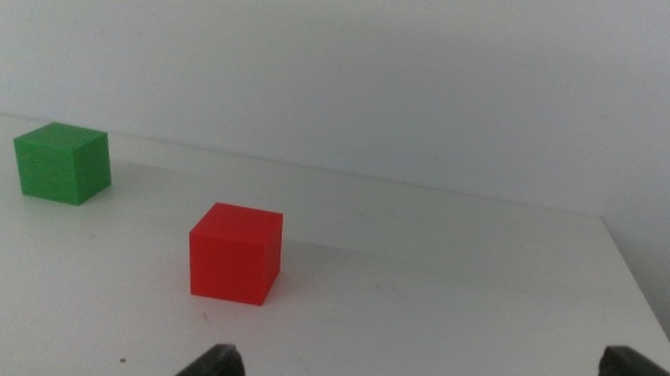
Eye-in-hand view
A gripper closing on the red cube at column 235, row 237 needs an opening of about 6.5 cm.
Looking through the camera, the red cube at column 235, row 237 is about 39.4 cm away.
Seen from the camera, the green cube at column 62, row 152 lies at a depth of 47.5 cm.
